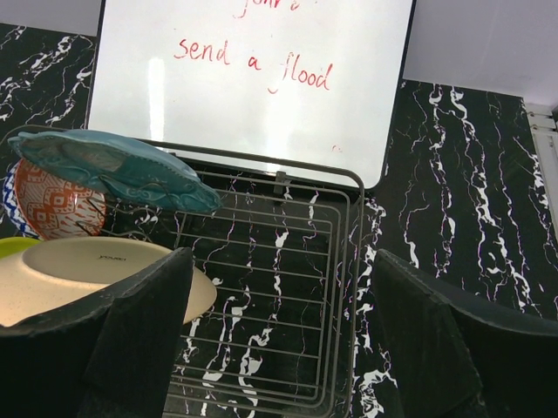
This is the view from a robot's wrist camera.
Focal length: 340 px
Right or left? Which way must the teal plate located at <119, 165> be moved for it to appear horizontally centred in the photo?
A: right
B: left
A
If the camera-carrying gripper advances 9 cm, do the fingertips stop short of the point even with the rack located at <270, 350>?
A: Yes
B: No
B
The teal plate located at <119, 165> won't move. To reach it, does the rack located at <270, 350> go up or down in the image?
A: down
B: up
B
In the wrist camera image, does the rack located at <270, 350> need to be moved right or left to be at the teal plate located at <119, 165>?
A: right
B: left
B
